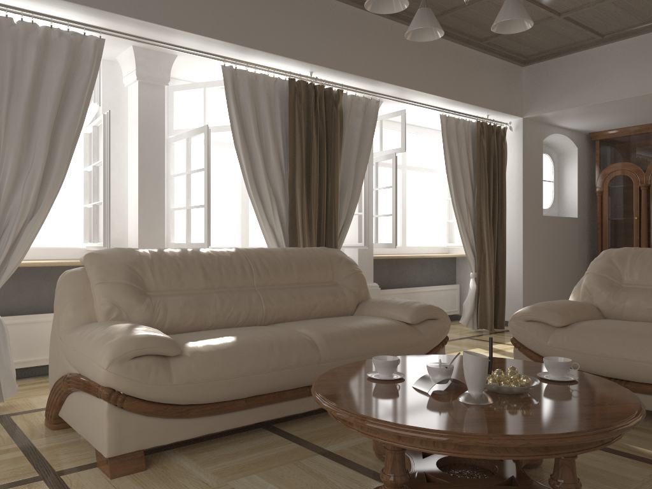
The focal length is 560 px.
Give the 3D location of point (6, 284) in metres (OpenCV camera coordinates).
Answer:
(-2.16, 0.27, 3.82)

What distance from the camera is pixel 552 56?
19.2 feet

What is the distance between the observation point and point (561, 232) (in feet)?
21.9

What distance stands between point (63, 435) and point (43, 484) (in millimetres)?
581

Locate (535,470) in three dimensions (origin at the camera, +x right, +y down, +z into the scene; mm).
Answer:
(847, 916, 2286)

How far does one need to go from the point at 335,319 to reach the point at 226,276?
0.68 metres

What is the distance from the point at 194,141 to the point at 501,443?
3.91 meters

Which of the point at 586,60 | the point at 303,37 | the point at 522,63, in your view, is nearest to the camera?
the point at 303,37

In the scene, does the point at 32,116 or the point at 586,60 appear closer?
the point at 32,116

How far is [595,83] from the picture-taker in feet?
18.2

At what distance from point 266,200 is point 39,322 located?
178 centimetres

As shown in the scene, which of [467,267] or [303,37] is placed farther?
[467,267]

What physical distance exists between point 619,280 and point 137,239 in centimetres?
323

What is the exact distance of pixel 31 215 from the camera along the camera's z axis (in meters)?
3.29

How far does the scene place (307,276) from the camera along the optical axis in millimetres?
3562

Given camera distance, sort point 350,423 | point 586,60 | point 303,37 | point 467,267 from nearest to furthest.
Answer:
point 350,423, point 303,37, point 586,60, point 467,267

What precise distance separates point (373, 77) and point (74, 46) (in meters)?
2.34

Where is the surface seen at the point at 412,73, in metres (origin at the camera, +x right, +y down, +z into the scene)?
(0.77, -1.53, 5.04)

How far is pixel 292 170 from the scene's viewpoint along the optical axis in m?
4.35

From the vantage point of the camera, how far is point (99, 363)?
2212mm

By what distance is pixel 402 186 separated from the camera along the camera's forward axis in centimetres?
642

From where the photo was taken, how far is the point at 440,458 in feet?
7.20
